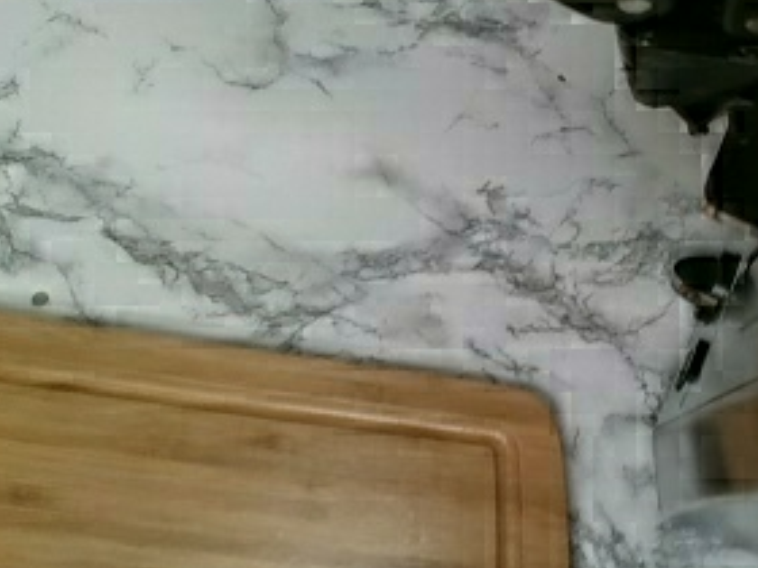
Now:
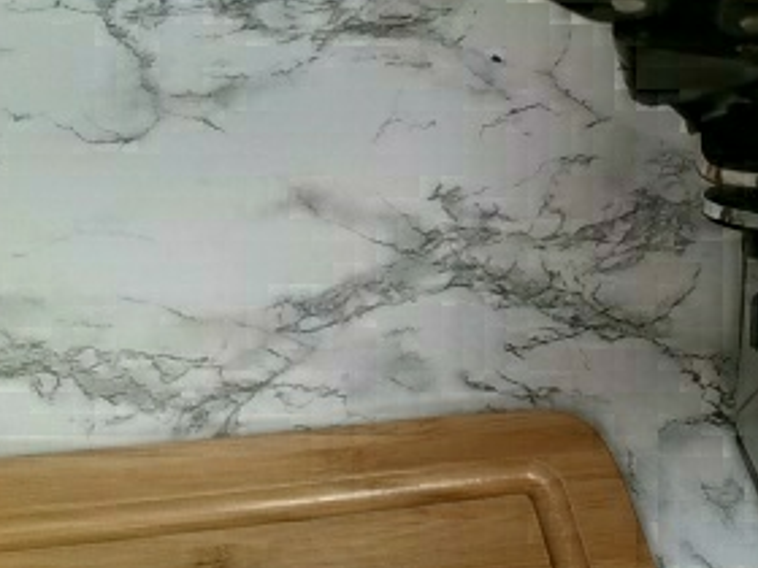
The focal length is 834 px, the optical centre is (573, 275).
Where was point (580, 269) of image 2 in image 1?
[581, 277]
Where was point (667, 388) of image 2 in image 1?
[620, 388]
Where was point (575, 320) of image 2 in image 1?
[565, 318]
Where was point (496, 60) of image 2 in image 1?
[561, 80]
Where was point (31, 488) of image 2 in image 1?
[151, 358]
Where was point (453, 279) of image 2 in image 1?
[480, 263]
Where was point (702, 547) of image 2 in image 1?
[611, 510]
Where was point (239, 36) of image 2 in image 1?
[358, 11]
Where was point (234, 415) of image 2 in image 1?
[299, 331]
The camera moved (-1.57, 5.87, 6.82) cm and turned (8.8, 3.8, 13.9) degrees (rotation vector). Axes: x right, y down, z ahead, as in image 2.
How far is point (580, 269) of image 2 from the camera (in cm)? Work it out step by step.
Same point in image 1: (581, 277)
Lens distortion: small
Without the rotation = (581, 277) rotated by (-8.8, -3.8, -13.9) degrees = (542, 410)
Parallax in y = 410 - 269 = 141 px
Pixels from centre = 410 - 275 = 135 px
Depth = (focal length * move down - pixels from centre * move ahead) / parallax = (834 * 5.87 - 135 * 6.82) / 141 = (4895.58 - 920.7) / 141 = 3974.88 / 141 = 28.2 cm
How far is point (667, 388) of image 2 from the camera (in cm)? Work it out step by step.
Same point in image 1: (620, 388)
Lens distortion: small
Without the rotation = (620, 388) rotated by (-8.8, -3.8, -13.9) degrees = (608, 512)
Parallax in y = 512 - 388 = 124 px
Pixels from centre = 512 - 275 = 237 px
Depth = (focal length * move down - pixels from centre * move ahead) / parallax = (834 * 5.87 - 237 * 6.82) / 124 = (4895.58 - 1616.34) / 124 = 3279.24 / 124 = 26.4 cm
